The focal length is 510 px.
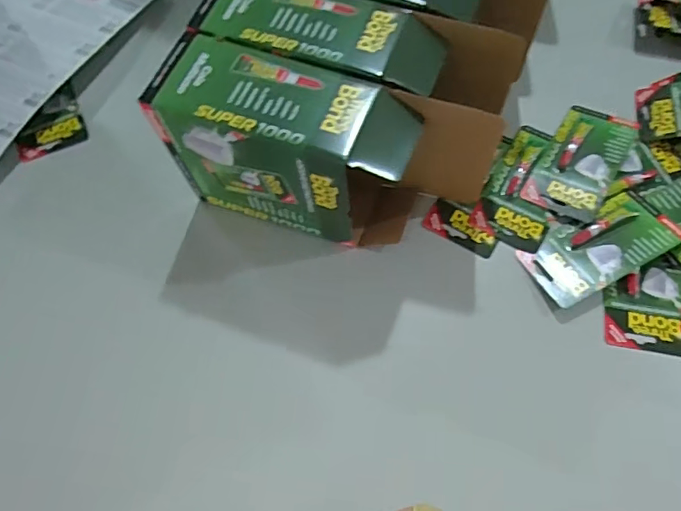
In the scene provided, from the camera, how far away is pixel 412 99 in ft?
1.500

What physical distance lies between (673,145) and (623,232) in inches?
6.27

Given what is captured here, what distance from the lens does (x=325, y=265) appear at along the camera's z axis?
0.575m

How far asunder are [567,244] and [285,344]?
0.333 metres

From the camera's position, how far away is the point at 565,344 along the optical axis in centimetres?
52.2

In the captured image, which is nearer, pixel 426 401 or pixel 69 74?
pixel 426 401

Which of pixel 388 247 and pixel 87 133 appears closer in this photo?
pixel 388 247

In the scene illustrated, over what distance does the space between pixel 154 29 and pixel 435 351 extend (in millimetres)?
560

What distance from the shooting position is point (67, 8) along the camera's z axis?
706 mm

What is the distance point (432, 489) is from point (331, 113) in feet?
1.275

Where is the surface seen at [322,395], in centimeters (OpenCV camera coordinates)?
(-1.9, 15.1, 55.3)

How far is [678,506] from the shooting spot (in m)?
0.491

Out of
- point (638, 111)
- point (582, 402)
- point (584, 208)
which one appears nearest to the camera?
point (582, 402)

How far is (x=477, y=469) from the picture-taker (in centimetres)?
52.4

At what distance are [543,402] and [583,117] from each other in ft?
1.160

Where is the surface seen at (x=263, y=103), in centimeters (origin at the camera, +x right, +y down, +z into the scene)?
(-6.6, -13.1, 44.5)

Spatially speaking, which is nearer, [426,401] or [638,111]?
[426,401]

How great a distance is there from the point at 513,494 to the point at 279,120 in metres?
0.430

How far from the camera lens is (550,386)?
0.523 m

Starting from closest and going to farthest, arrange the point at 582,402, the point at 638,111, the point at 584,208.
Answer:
the point at 582,402, the point at 584,208, the point at 638,111

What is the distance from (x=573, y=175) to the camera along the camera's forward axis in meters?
0.586

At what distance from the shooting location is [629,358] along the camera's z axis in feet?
1.662

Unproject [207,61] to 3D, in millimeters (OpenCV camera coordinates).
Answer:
(-119, -174, 467)
